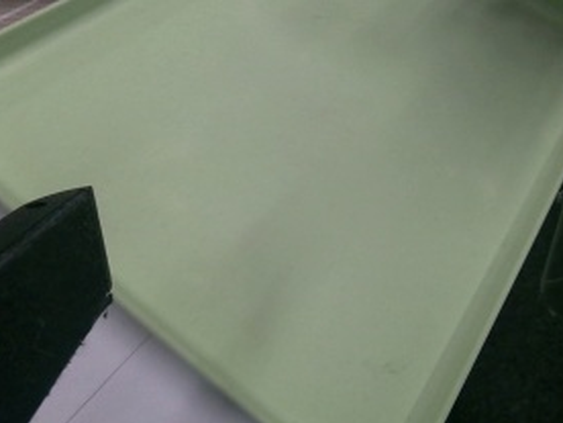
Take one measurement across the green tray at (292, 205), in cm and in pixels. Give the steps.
Real span ≈ 27.3 cm
Edges: (19, 24), (517, 270)
Span in the image = √((517 - 19)² + (270 - 24)²) = 555 px
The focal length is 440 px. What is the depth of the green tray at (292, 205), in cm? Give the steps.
Depth = focal length × real span / span in the image = 440 × 27.3 / 555 = 21.6 cm
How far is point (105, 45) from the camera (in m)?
0.23
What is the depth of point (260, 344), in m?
0.18
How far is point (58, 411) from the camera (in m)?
0.16
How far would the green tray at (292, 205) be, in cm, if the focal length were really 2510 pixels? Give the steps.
Depth = focal length × real span / span in the image = 2510 × 27.3 / 555 = 123.5 cm
